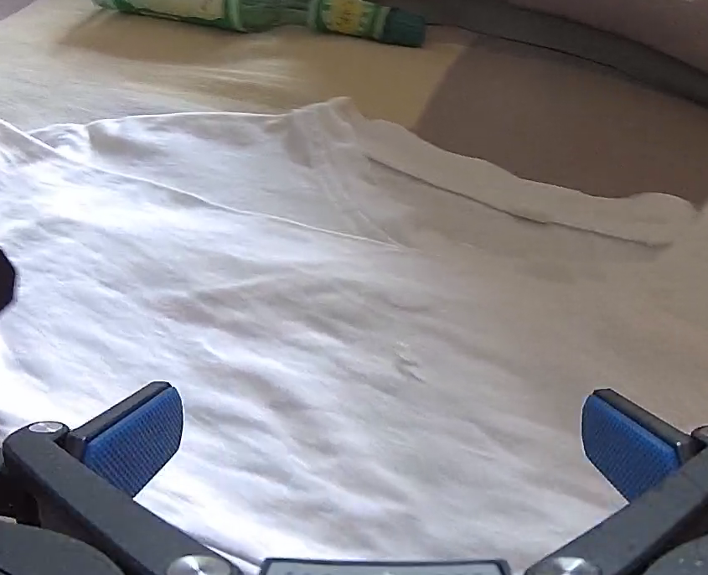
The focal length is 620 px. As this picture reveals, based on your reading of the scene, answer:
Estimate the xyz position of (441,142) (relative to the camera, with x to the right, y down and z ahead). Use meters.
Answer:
(0.040, -0.067, 0.285)

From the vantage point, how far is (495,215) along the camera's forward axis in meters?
0.25

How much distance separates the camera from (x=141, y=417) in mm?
118

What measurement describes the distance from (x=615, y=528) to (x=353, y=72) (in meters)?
0.31

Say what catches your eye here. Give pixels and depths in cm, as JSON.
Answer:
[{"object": "partly folded T-shirt", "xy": [374, 309], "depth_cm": 21.6}]

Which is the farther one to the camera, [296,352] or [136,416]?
[296,352]

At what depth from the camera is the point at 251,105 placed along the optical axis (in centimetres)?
31.2

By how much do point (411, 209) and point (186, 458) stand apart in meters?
0.13

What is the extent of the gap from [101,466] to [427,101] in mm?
258

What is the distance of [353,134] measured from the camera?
284mm

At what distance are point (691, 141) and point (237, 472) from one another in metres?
0.28

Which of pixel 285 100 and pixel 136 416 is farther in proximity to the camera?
pixel 285 100

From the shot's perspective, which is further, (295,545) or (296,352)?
(296,352)

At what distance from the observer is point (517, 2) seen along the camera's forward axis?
0.35 meters

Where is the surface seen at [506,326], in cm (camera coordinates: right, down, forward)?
(5.2, 1.4, 21.1)

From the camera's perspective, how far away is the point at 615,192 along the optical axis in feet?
0.87

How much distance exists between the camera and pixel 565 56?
1.163 ft

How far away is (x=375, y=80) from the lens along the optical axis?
1.074 ft
